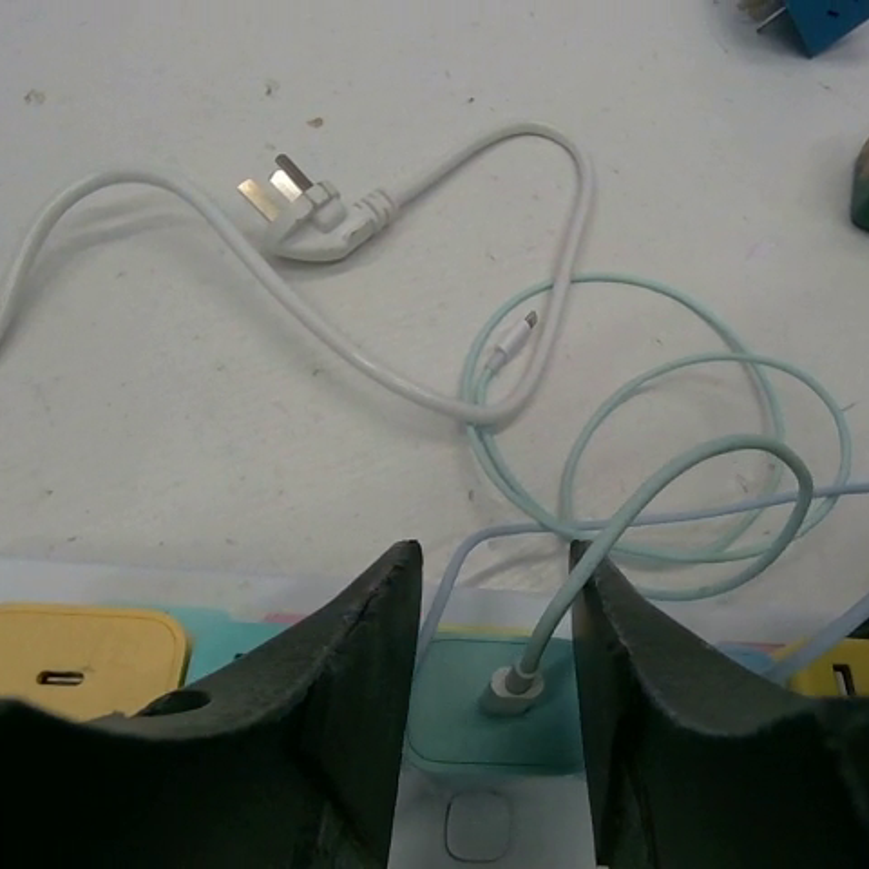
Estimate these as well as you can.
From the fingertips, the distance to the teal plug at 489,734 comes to 3.6 cm.
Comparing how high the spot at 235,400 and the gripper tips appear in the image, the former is higher.
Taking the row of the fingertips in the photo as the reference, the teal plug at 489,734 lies below it.
